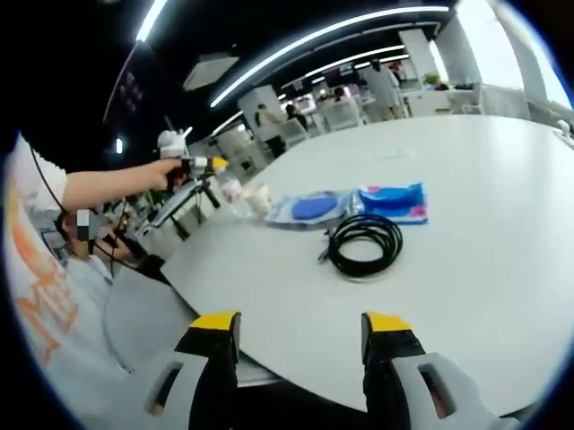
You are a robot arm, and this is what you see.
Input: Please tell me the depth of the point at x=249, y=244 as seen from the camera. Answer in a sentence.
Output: Looking through the camera, the point at x=249, y=244 is about 0.429 m away.
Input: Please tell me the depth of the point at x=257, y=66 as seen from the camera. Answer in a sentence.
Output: Looking through the camera, the point at x=257, y=66 is about 3.012 m away.
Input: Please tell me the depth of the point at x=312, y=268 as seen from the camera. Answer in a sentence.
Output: Looking through the camera, the point at x=312, y=268 is about 0.288 m away.
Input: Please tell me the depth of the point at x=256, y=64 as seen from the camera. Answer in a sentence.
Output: Looking through the camera, the point at x=256, y=64 is about 2.895 m away.
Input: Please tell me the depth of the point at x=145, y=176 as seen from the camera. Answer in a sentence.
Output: Looking through the camera, the point at x=145, y=176 is about 0.304 m away.
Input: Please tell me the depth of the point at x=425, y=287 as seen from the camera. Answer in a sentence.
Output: Looking through the camera, the point at x=425, y=287 is about 0.177 m away.
